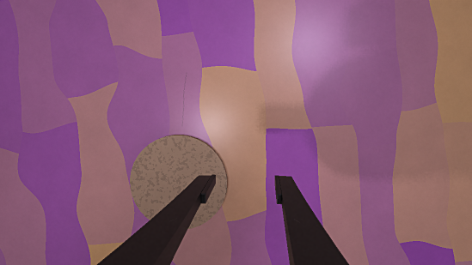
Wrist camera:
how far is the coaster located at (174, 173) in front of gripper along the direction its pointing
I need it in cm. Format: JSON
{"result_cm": 10.2}
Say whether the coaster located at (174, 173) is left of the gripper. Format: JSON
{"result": true}
